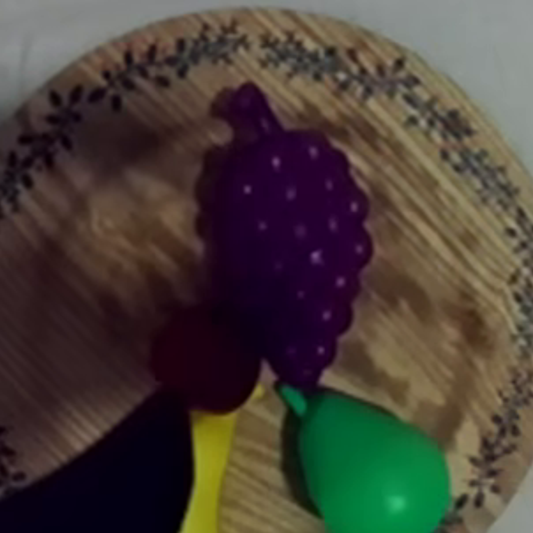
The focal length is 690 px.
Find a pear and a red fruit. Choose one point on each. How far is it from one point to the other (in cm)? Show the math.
Pear: pixel (369, 475), depth ~ 29.6 cm
Red fruit: pixel (205, 362), depth ~ 28.6 cm
Difference in the image plane ~ 8.8 cm
Depth difference = 29.6 - 28.6 = 1.0 cm
Total distance = sqrt(difference in the image plane**2 + depth difference**2) = sqrt(8.8**2 + 1.0**2) = 8.9 cm
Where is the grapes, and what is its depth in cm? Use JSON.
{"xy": [288, 247], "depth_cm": 28.5}
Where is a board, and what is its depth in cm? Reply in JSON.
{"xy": [78, 230], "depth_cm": 30.8}
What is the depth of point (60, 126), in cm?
29.8
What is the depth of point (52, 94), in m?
0.295
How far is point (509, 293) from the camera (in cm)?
35.7
